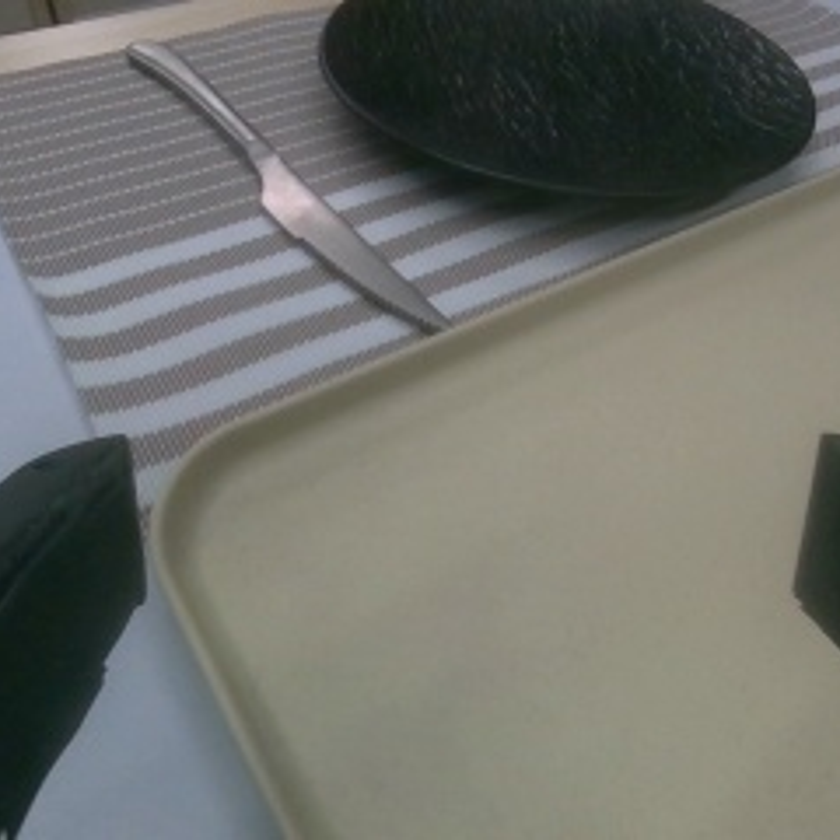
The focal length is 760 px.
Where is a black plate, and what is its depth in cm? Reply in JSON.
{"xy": [600, 96], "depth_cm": 33.1}
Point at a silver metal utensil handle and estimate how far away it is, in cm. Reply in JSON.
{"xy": [155, 61], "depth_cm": 34.2}
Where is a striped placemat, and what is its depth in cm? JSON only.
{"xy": [201, 316], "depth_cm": 24.1}
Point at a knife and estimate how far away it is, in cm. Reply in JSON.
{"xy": [295, 204], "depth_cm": 27.8}
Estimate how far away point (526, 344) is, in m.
0.234
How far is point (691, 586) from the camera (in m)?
0.189
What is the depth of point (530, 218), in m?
0.282
